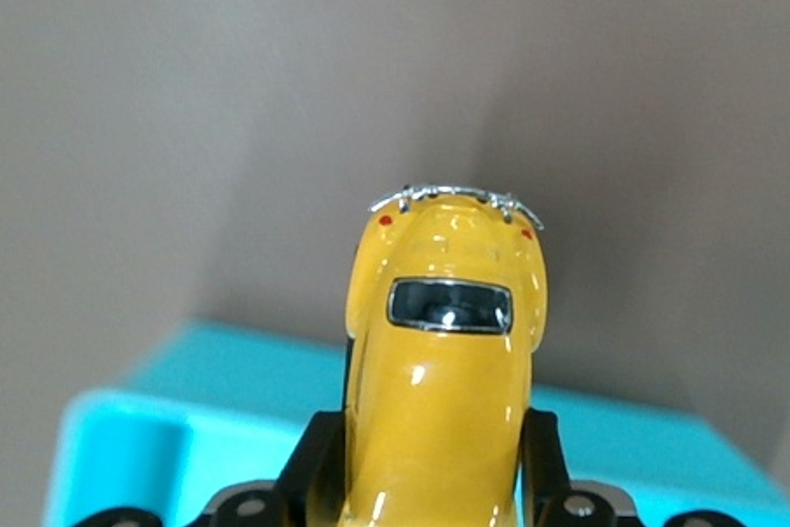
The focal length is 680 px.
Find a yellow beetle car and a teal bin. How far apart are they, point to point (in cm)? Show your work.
Yellow beetle car: pixel (447, 287), depth ≈ 14.5 cm
Teal bin: pixel (211, 414), depth ≈ 24.1 cm
Difference in the image plane ≈ 10.6 cm
Depth difference = 24.1 - 14.5 = 9.6 cm
Distance = sqrt(difference in the image plane^2 + depth difference^2) = sqrt(10.6^2 + 9.6^2) = 14.3 cm
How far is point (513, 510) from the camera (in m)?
0.144
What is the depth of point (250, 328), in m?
0.344
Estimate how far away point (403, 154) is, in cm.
34.1
